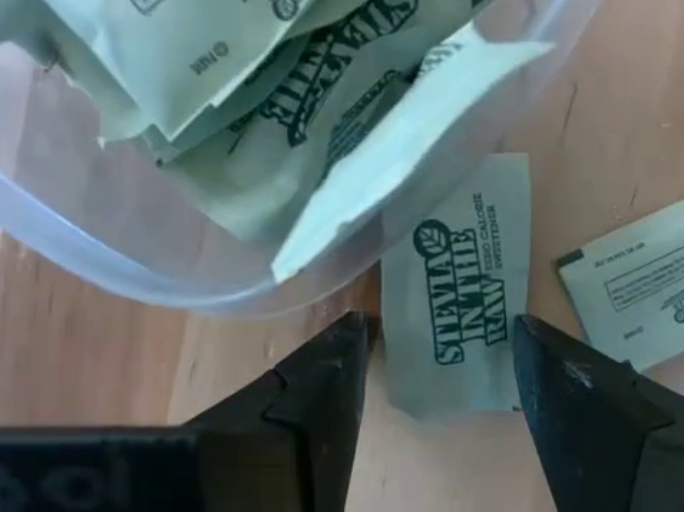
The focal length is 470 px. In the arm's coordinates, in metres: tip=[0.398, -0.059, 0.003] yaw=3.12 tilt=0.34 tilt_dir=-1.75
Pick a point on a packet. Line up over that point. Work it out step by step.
Packet: at (462, 288)
Going straight down, the gripper lands at: (448, 339)
Error right in the image ≈ 0.003 m
Error up in the image ≈ 0.012 m
Image right, in the arm's axes = (cos(yaw), sin(yaw)) = (cos(3.12), sin(3.12)) = (-1.000, 0.022)
Image up, in the arm's axes = (-sin(yaw), cos(yaw)) = (-0.022, -1.000)
Move = error right · image right + error up · image up = 0.003 · (-1.000, 0.022) + 0.012 · (-0.022, -1.000) = (-0.003, -0.012) m
Target = tip + move = (0.398, -0.059) + (-0.003, -0.012) = (0.395, -0.071) m
Distance to move = √((-0.003)² + (-0.012)²) = 0.012 m
Lined up before moving (within 0.02 m)? 0.012 < 0.02, so yes
